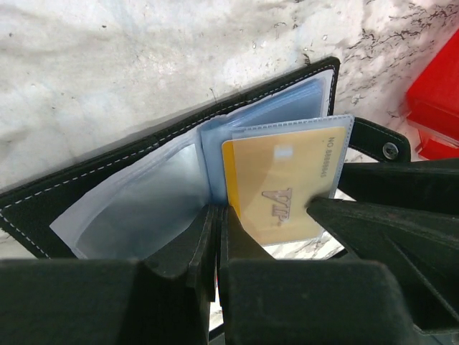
fingertips to the thin orange-gold card located at (275, 172) under 2 cm?
[A] No [B] Yes
=> [A]
